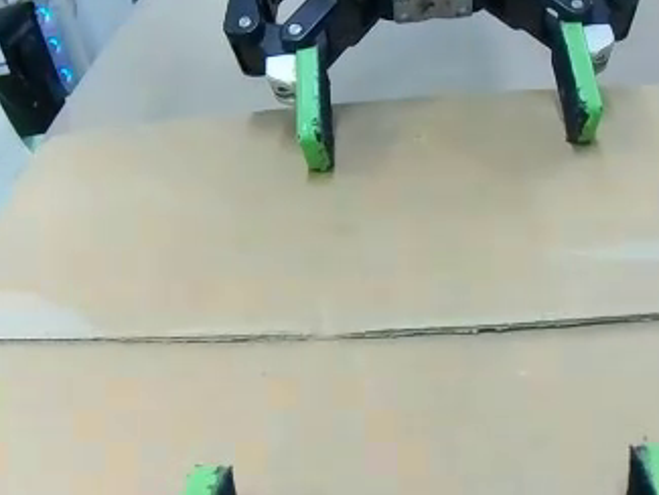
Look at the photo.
Report the depth value at the point at <199, 248>.
1) 5.0cm 2) 10.4cm 3) 2.4cm 4) 21.8cm
4) 21.8cm
Report the depth value at the point at <542, 380>.
1) 11.5cm 2) 16.4cm 3) 33.2cm 4) 23.3cm
2) 16.4cm
Report the depth value at the point at <479, 234>.
1) 22.3cm 2) 32.6cm
1) 22.3cm
Report the depth value at the point at <112, 329>.
1) 10.0cm 2) 5.2cm 3) 19.2cm
3) 19.2cm
Report the depth value at the point at <514, 309>.
1) 8.2cm 2) 18.5cm 3) 12.3cm 4) 27.8cm
2) 18.5cm
